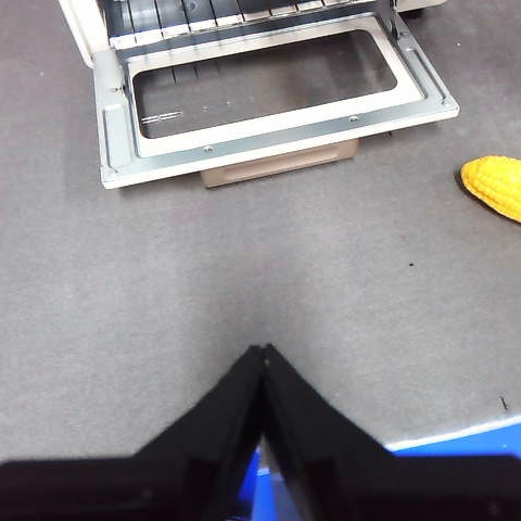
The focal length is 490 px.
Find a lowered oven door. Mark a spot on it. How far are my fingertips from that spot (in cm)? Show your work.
Where the fingertips would meet: at (265, 379), depth ≈ 12.3 cm
Lowered oven door: at (264, 141), depth ≈ 38.9 cm
Forward = object depth - fingertip depth = 38.9 - 12.3 = 26.6 cm
Right of the fingertips ≈ 0.2 cm
Down from the fingertips ≈ -12.4 cm
Total distance = √(forward² + right² + down²) = √(26.6² + 0.2² + (-12.4)²) = 29.3 cm
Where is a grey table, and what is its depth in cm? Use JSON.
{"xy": [68, 303], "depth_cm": 38.4}
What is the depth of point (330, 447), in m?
0.08
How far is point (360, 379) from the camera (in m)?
0.34
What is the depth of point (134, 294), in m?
0.39
